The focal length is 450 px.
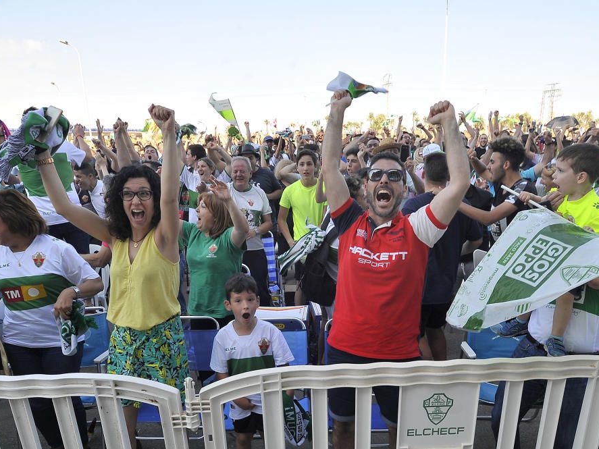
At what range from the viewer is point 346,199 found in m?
2.74

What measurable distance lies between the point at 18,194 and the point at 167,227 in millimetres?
1309

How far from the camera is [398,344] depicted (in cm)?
245

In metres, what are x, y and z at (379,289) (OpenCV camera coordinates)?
(0.43, 0.35, 2.42)

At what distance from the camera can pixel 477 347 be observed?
336 cm

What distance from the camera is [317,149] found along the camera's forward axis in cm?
942

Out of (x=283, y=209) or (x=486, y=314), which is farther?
(x=283, y=209)

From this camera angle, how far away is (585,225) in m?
2.87

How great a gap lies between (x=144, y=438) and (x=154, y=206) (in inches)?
73.1

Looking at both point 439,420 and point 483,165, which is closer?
point 439,420

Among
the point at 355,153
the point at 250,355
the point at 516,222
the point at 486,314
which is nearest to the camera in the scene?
the point at 486,314

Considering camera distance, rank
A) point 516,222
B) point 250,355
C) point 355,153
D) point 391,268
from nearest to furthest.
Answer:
1. point 516,222
2. point 391,268
3. point 250,355
4. point 355,153

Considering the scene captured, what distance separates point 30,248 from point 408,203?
110 inches

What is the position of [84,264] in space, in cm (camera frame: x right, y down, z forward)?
(-147, 27, 305)

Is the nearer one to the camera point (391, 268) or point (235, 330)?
point (391, 268)

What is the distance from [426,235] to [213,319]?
184 cm

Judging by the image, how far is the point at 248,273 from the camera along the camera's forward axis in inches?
171

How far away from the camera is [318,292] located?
4.03 meters

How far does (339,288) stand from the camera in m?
2.68

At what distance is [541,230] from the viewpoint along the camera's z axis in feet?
5.70

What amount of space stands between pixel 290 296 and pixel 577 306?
168 inches

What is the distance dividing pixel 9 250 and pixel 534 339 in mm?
3338

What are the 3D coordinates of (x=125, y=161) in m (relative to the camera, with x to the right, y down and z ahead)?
(-2.46, -0.90, 6.33)
